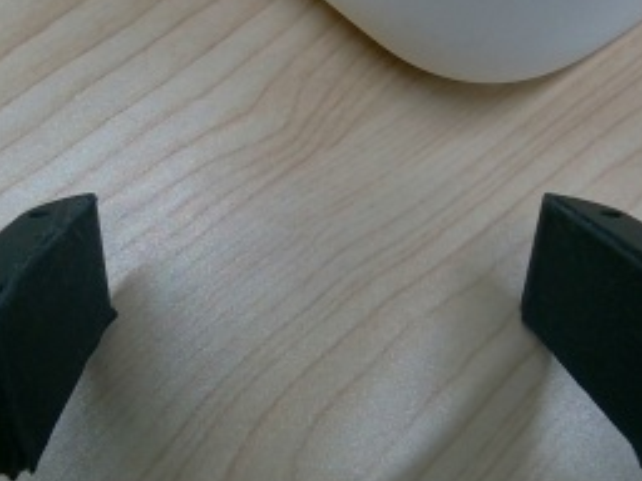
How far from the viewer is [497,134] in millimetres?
123

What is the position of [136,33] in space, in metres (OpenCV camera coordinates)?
(-0.044, -0.049, 0.127)

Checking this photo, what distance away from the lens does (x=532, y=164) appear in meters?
0.121

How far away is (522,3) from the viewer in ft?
0.320

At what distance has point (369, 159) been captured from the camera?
0.385ft

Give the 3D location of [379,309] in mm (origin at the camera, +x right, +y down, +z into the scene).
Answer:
(11, 13, 103)

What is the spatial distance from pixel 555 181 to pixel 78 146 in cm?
10.2

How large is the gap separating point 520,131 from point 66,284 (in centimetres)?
9.9

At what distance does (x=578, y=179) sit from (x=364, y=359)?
0.062 metres

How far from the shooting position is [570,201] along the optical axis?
8.8cm

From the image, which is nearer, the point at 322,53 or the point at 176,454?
the point at 176,454

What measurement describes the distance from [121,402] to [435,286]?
0.202ft

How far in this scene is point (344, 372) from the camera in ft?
0.321

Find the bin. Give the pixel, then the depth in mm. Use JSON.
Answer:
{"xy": [507, 3], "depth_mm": 98}

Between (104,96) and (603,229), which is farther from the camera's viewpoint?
(104,96)

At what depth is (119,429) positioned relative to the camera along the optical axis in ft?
0.296

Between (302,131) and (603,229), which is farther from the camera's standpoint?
(302,131)

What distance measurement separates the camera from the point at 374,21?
0.386ft
